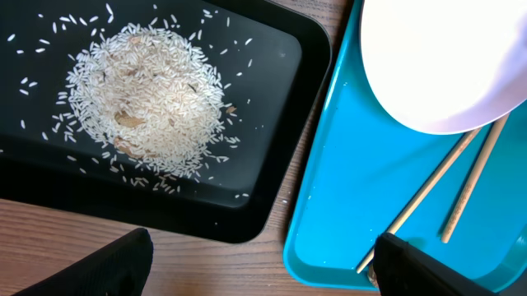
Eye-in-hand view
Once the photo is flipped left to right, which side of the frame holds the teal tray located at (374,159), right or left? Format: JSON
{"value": "left"}
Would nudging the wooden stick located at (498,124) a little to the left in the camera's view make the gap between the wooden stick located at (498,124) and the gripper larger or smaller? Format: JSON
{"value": "smaller"}
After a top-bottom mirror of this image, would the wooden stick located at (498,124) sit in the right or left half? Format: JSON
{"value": "right"}
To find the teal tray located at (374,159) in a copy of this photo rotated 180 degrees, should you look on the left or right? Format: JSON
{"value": "left"}
